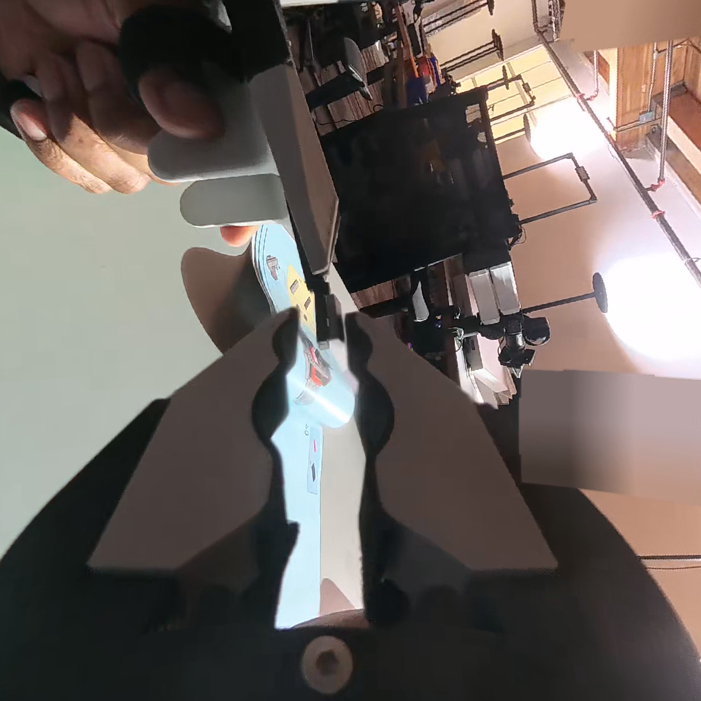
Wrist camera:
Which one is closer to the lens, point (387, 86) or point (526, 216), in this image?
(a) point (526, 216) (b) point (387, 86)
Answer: (b)
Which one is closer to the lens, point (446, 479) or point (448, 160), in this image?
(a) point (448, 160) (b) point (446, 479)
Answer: (b)
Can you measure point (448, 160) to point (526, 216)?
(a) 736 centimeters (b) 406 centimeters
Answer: (b)
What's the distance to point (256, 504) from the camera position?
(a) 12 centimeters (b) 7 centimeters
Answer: (b)
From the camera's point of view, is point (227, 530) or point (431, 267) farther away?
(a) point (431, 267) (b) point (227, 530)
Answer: (a)
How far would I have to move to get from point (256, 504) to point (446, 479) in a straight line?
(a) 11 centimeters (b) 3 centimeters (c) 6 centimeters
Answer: (b)
